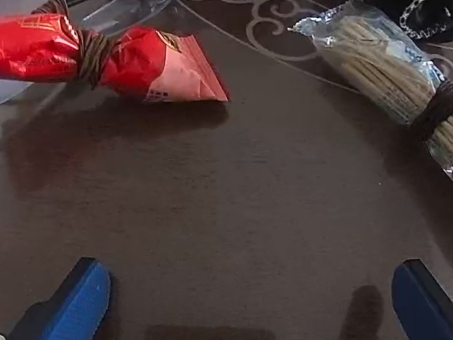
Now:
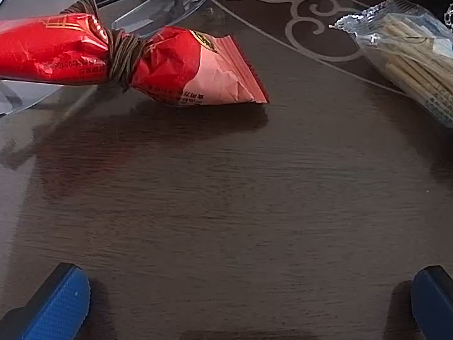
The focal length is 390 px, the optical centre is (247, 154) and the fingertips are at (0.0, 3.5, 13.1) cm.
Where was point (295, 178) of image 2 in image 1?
[254, 171]
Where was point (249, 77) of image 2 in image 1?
[211, 76]
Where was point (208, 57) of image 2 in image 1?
[173, 57]
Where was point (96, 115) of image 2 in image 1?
[64, 110]
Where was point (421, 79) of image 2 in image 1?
[375, 78]
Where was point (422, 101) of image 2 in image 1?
[375, 99]
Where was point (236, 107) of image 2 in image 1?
[198, 104]
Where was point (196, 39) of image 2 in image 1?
[162, 39]
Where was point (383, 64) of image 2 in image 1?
[339, 64]
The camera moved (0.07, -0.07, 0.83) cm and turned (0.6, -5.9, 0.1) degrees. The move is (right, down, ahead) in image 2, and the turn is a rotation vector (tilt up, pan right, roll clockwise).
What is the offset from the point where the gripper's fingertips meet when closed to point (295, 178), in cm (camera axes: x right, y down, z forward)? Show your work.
Match in image 1: (254, 171)
Lens distortion: small
Corrected for the turn = (254, 171) rotated by (-0.6, 5.9, -0.1) degrees = (294, 175)
Parallax in y = 175 - 178 = -3 px, too small to triangulate
Depth by eye ~ 13.6 cm
Right of the camera = (x - centre x) * depth / focal length = (295 - 247) * 13.6 / 390 = 1.7 cm
Down from the camera = (y - centre y) * depth / focal length = (178 - 154) * 13.6 / 390 = 0.8 cm
Offset = (right, down, depth) - fingertips = (1.7, 0.8, 13.6) - (0.0, 3.5, 13.1) = (1.7, -2.7, 0.5) cm
Would the fingertips close on that exact spot? no
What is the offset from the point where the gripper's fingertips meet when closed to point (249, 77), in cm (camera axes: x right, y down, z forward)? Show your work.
Match in image 1: (211, 76)
Lens distortion: small
Corrected for the turn = (211, 76) rotated by (-0.6, 5.9, -0.1) degrees = (251, 81)
Parallax in y = 81 - 77 = 4 px, too small to triangulate
Depth by eye ~ 14.7 cm
Right of the camera = (x - centre x) * depth / focal length = (249 - 247) * 14.7 / 390 = 0.1 cm
Down from the camera = (y - centre y) * depth / focal length = (77 - 154) * 14.7 / 390 = -2.9 cm
Offset = (right, down, depth) - fingertips = (0.1, -2.9, 14.7) - (0.0, 3.5, 13.1) = (0.1, -6.4, 1.6) cm
Would the fingertips close on that exact spot? no
